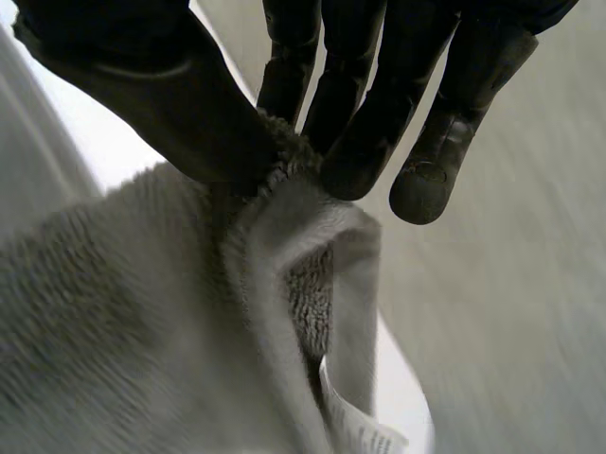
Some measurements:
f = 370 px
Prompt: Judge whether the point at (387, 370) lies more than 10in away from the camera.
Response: Yes.

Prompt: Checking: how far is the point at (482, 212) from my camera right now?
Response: Approximately 0.524m.

